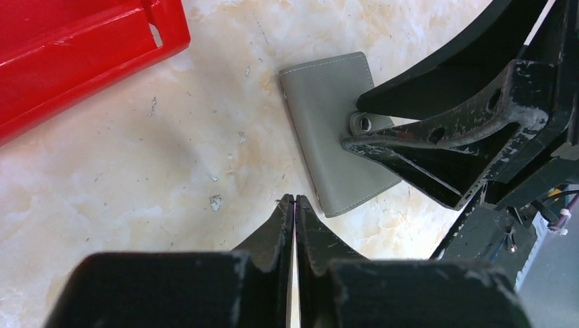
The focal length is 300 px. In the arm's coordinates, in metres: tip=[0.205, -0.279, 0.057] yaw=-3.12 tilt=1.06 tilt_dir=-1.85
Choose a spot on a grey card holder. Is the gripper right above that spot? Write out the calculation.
Grey card holder: at (324, 83)
Where the gripper would land: (261, 201)
Gap right in the picture ≈ 0.042 m
Gap up in the picture ≈ 0.082 m
Picture right, in the arm's axes = (cos(yaw), sin(yaw)) = (cos(-3.12), sin(-3.12)) = (-1.000, -0.022)
Picture up, in the arm's axes = (-sin(yaw), cos(yaw)) = (0.022, -1.000)
Move = gap right · picture right + gap up · picture up = 0.042 · (-1.000, -0.022) + 0.082 · (0.022, -1.000) = (-0.040, -0.083) m
Target = tip + move = (0.205, -0.279) + (-0.040, -0.083) = (0.165, -0.362) m
Length of the move = √((-0.040)² + (-0.083)²) = 0.092 m
Lined up (within 0.02 m)? 0.092 ≥ 0.02, so no
